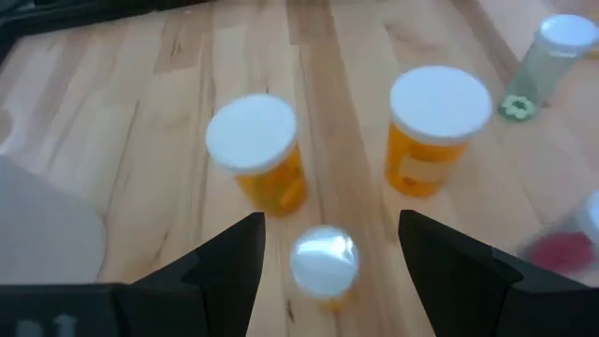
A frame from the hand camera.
How much more must the gripper move forward for its fingers to be level with the white cap at (442, 101)? Tell me briefly.
About 45 mm along the axis.

How far should you strafe to line up with the white cap at (442, 101)? Tell me briefly.
54 mm right.

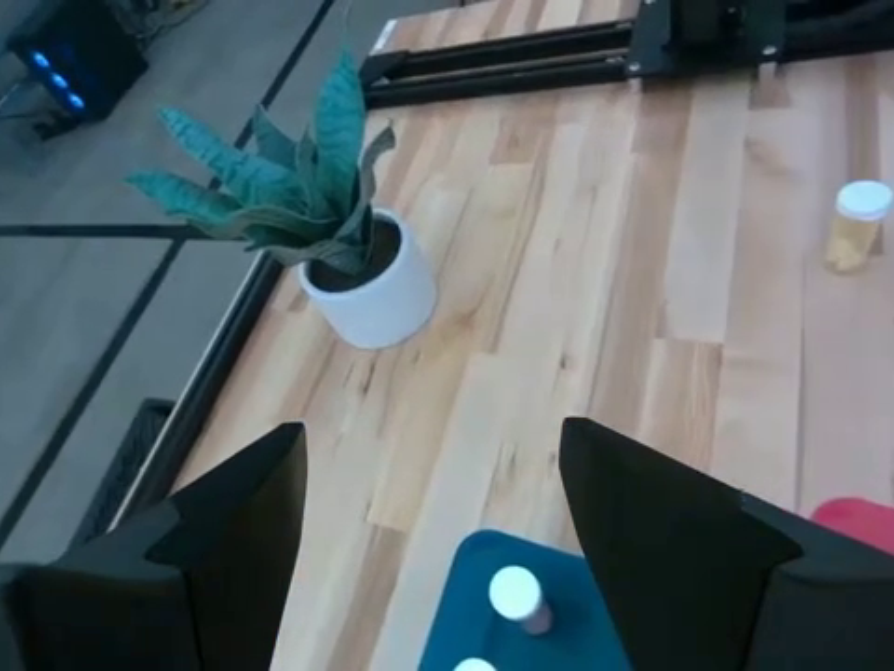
How much more must the gripper move forward for its fingers to be level with the white cap at (863, 196)? Tell me briefly.
About 278 mm along the axis.

How far should you strafe to line up with the white cap at (863, 196)? Tell me briefly.
288 mm right.

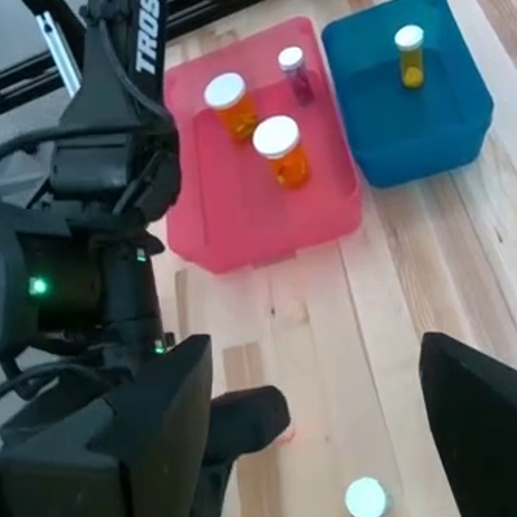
How much more must the gripper move forward for its fingers to be level with the pink bin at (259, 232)? Tell me briefly.
About 354 mm along the axis.

How far should you strafe to line up with the pink bin? Tell me briefly.
14 mm left.

